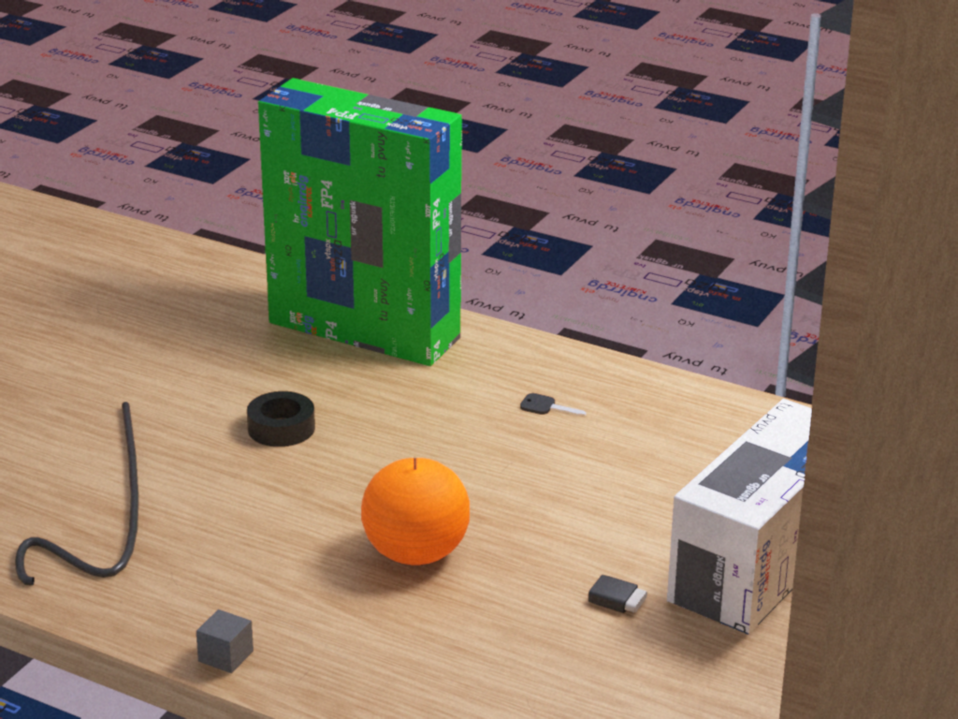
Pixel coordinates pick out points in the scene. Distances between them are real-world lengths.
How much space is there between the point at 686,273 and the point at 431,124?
2071mm

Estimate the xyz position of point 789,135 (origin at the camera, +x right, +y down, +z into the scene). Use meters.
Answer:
(0.624, -0.451, 4.223)

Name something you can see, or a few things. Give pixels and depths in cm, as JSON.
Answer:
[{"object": "cube", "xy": [224, 640], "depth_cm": 140.4}]

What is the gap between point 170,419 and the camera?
1691mm

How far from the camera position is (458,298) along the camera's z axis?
5.850ft

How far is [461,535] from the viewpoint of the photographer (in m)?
1.509

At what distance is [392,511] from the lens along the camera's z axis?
1484mm

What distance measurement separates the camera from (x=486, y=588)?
59.09 inches

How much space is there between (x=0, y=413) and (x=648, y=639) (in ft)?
1.907

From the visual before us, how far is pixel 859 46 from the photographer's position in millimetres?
947

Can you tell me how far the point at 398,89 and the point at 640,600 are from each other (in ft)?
9.952

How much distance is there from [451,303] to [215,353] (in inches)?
8.07

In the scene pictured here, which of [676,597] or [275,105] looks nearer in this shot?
[676,597]

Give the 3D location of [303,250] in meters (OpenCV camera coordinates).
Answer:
(-0.148, -0.092, 1.770)

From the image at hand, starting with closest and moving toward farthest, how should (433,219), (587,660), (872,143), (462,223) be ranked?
(872,143) → (587,660) → (433,219) → (462,223)

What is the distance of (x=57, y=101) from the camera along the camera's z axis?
4.339m

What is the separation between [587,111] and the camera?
14.155ft

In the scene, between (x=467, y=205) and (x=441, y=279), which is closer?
(x=441, y=279)
